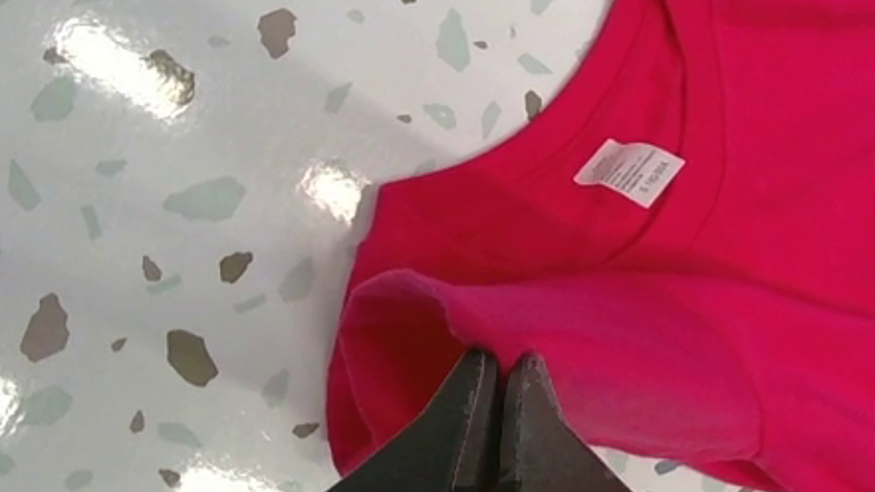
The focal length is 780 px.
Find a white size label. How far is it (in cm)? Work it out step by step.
Position in the image: (637, 171)
Edges: (594, 156), (669, 183)
Size in pixels = sqrt((669 - 594)^2 + (183 - 156)^2) = 80 px
Real size: about 3.3 cm
Depth = focal length * real size / size in pixels = 780 * 3.3 / 80 = 32.2 cm
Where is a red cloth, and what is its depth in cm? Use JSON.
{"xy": [866, 316], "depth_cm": 37.5}
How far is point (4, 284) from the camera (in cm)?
23.1
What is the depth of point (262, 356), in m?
0.265
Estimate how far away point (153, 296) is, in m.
0.249
